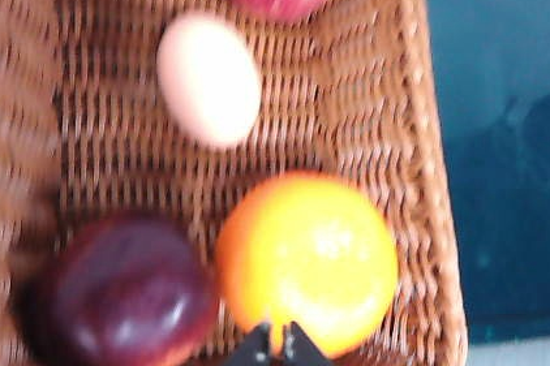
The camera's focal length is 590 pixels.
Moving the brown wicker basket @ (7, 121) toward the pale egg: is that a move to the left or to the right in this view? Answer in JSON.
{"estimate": "right"}
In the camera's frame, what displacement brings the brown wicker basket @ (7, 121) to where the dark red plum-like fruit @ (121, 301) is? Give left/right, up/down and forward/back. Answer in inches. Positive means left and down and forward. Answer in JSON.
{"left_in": -1.7, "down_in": 2.4, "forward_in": -0.5}
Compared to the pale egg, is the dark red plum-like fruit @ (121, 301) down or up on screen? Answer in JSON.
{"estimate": "down"}
